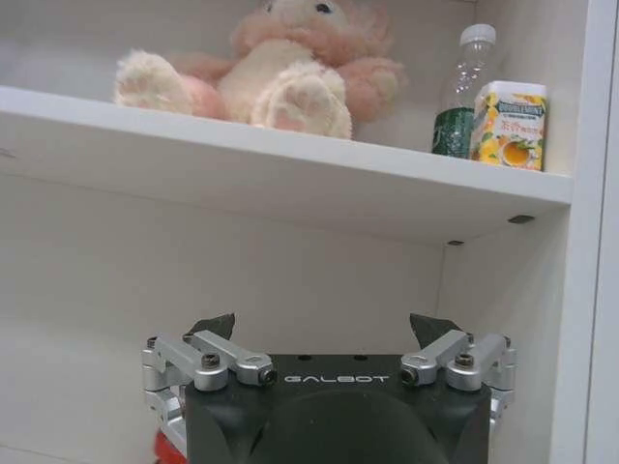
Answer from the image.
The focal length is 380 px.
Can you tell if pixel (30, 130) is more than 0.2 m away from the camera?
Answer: Yes.
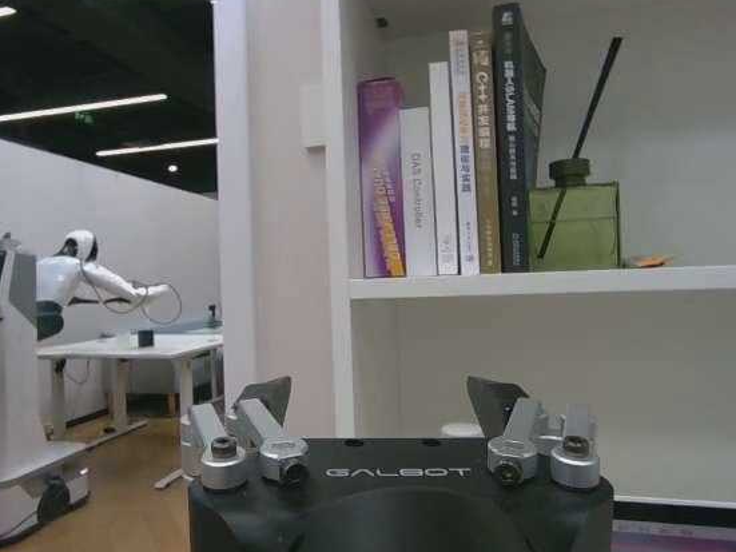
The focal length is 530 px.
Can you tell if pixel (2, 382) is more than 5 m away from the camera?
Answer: No.
